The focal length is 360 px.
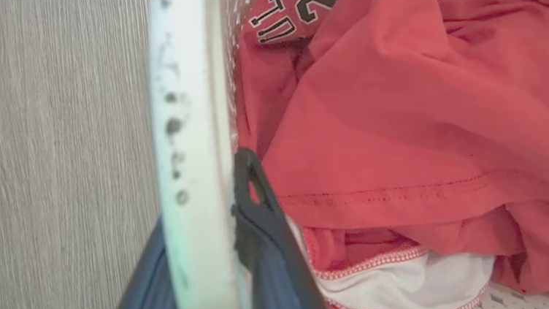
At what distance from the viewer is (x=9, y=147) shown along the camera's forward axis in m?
0.334

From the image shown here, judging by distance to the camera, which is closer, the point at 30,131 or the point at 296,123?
the point at 296,123

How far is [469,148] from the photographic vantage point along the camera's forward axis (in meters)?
0.148

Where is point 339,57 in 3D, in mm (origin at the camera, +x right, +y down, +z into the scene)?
(24, -36, 133)

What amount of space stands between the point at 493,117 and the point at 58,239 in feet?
1.244

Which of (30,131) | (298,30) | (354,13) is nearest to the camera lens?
(354,13)

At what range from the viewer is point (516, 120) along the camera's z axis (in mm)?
133

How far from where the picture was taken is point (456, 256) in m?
0.187

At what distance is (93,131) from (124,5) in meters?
0.141

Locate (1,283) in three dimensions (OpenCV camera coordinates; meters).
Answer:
(-0.276, 0.133, 0.341)

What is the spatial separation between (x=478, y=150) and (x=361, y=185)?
0.046 meters

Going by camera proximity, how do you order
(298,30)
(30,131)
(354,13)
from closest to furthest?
1. (354,13)
2. (298,30)
3. (30,131)

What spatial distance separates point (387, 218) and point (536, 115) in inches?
2.56

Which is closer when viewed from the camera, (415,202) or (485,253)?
(415,202)

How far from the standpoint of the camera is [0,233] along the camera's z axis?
0.338m

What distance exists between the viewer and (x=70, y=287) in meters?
0.353

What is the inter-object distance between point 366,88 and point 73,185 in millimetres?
326

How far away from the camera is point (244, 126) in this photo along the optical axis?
0.166 metres

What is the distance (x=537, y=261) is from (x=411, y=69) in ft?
0.403

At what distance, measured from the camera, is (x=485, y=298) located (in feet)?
0.661

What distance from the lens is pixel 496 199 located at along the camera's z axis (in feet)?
0.514

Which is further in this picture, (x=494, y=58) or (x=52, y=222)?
(x=52, y=222)

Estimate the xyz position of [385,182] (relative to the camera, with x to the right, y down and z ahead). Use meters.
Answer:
(0.044, 0.011, 0.152)
